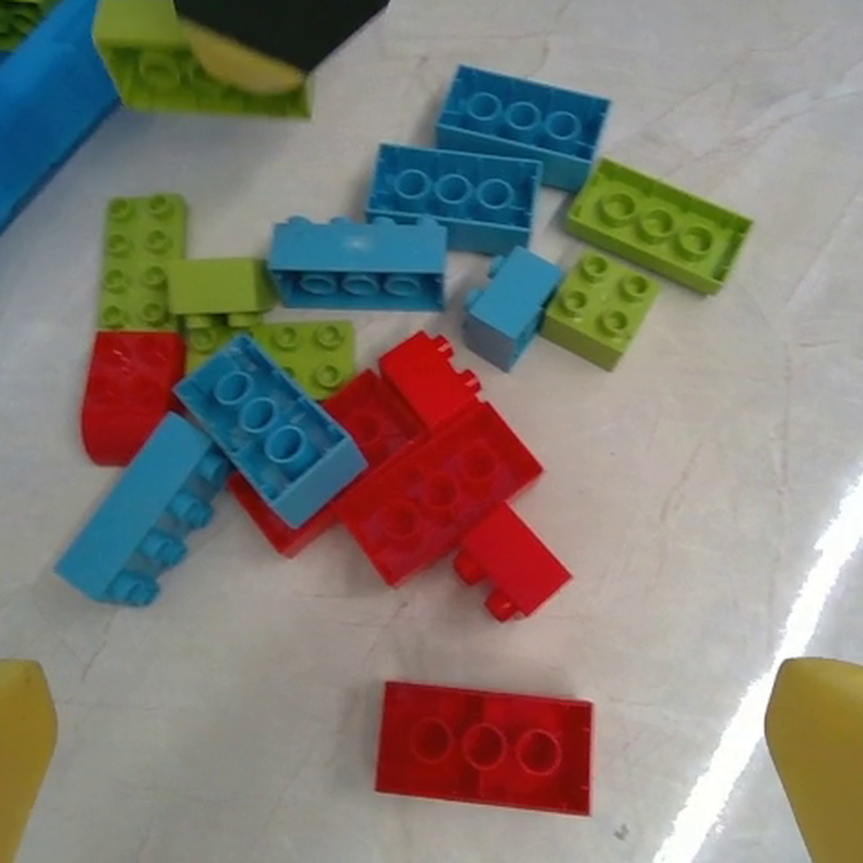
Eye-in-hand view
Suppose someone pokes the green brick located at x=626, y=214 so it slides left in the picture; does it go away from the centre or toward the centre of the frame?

toward the centre

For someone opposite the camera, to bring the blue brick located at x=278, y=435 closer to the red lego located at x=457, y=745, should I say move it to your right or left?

left

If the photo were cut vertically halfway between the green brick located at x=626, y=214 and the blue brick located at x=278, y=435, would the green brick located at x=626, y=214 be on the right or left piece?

right

